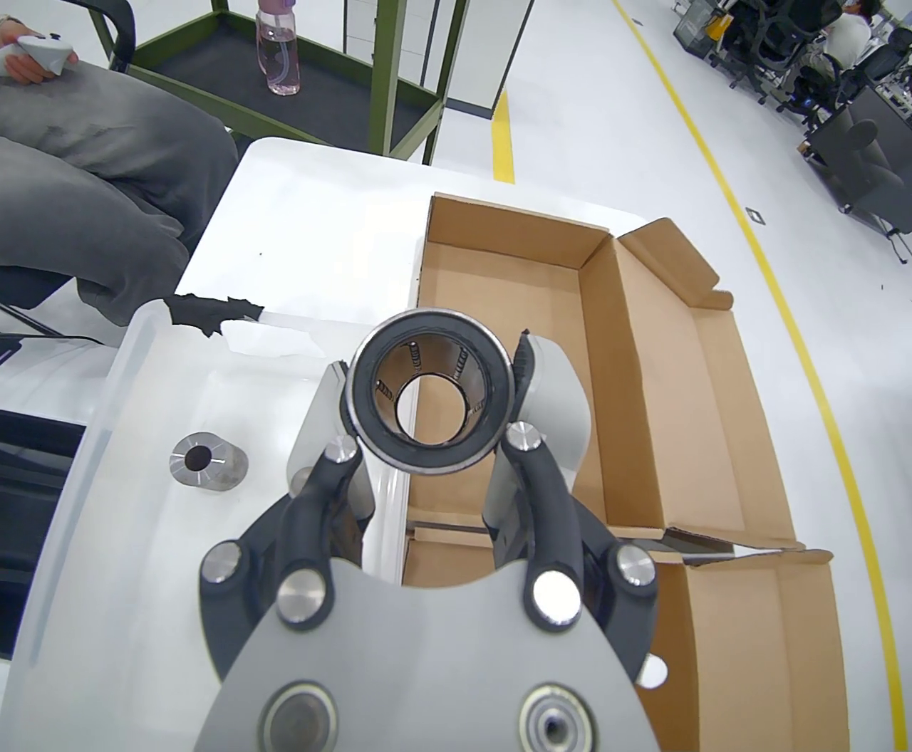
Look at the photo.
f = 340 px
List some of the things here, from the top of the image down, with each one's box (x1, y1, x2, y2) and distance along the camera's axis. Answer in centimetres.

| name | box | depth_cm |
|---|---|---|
| pink water bottle | [256, 0, 300, 96] | 70.8 |
| white cabinet | [343, 0, 533, 118] | 133.5 |
| green utility cart | [65, 0, 468, 164] | 75.2 |
| brown cardboard box | [404, 196, 848, 752] | 31.6 |
| white plastic bin | [0, 301, 407, 752] | 21.4 |

